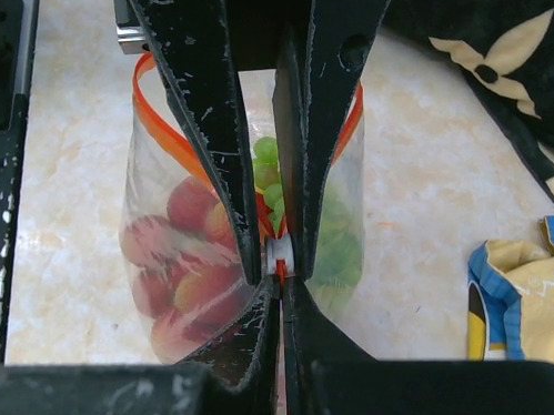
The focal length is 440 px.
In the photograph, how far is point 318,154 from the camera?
0.405 ft

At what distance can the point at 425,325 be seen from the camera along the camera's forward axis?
398 millimetres

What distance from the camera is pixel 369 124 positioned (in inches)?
19.88

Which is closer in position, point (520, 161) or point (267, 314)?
point (267, 314)

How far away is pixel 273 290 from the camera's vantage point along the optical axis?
0.424ft

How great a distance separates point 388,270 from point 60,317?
0.980 ft

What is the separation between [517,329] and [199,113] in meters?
0.357

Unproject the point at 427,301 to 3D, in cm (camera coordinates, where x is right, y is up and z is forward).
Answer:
(14.6, -9.0, 41.0)

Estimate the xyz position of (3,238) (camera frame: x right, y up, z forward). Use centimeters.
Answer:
(-24.6, -2.8, 39.8)

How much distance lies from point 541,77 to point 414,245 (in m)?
0.223

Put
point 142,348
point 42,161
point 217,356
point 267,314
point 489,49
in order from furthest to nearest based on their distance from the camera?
point 489,49, point 42,161, point 142,348, point 267,314, point 217,356

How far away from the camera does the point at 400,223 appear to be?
44.7cm

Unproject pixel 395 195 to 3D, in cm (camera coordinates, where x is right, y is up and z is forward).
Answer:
(12.8, 1.2, 46.3)

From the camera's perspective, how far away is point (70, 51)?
510 mm

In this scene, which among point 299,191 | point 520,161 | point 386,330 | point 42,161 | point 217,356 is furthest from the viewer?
point 520,161

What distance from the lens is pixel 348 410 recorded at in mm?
31

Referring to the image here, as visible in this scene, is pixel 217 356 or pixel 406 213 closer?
pixel 217 356

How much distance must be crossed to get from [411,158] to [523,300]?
197 mm

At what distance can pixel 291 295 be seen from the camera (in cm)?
12.3

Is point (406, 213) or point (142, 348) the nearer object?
point (142, 348)

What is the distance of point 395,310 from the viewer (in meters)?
0.402

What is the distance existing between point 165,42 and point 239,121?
0.027 m

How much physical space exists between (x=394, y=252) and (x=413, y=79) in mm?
243
